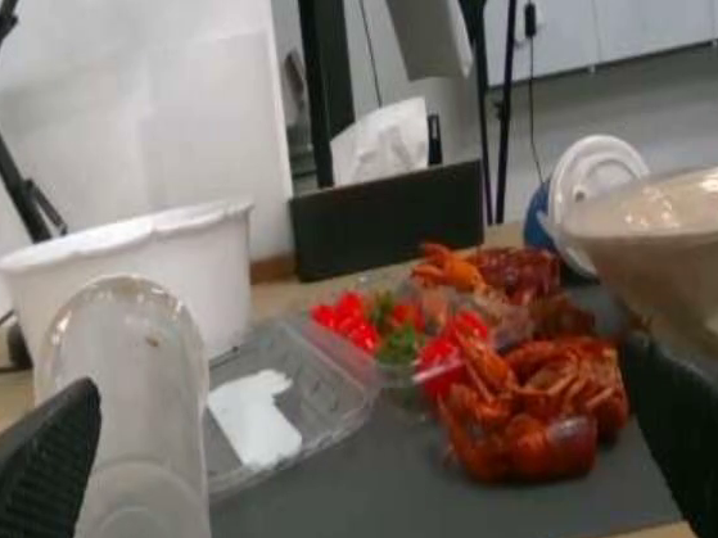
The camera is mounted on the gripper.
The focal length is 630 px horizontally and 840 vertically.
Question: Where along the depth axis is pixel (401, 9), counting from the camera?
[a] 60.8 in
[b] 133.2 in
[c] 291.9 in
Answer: a

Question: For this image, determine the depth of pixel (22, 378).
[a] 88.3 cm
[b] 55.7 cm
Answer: b

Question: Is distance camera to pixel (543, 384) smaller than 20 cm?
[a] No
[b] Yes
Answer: a

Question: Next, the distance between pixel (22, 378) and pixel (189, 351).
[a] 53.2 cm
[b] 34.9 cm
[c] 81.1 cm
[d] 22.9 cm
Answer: b

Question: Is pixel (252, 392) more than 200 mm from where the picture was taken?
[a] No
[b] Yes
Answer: b

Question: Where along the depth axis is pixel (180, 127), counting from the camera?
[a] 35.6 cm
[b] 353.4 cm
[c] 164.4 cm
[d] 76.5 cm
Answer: d

